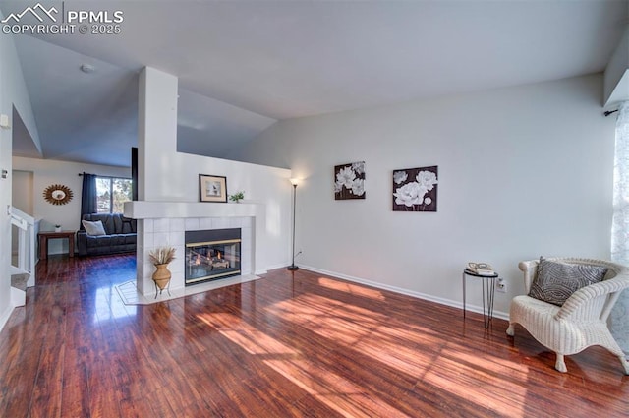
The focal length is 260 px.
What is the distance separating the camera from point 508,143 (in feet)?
10.2

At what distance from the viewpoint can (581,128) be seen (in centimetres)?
271

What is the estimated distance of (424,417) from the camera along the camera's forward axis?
1.61m

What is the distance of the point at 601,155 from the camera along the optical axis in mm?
2611

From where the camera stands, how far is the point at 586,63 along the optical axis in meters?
2.52

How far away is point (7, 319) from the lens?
279cm

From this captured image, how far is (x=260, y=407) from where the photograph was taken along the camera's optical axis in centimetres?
167

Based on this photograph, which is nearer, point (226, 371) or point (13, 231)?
point (226, 371)

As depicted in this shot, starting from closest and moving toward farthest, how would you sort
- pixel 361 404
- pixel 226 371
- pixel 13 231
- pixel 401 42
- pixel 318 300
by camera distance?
pixel 361 404
pixel 226 371
pixel 401 42
pixel 318 300
pixel 13 231

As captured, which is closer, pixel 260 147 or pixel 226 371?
pixel 226 371

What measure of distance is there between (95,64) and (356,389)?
4499 millimetres

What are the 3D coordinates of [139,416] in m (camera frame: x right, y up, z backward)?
(-1.04, -1.23, -1.57)

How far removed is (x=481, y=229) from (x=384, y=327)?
5.64 ft

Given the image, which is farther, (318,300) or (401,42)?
(318,300)

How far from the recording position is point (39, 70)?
3.29 m

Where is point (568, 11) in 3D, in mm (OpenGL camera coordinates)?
(1878, 1460, -1951)

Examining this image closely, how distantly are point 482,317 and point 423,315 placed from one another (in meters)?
0.69

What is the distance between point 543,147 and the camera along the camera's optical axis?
2.90m

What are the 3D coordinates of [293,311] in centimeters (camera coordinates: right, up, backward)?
(-25, -123, -318)

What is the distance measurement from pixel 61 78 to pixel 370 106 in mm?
4284

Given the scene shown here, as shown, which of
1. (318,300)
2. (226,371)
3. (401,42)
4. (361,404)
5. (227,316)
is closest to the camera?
(361,404)

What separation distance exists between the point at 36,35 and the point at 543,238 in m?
5.79

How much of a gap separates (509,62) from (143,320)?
15.2 ft
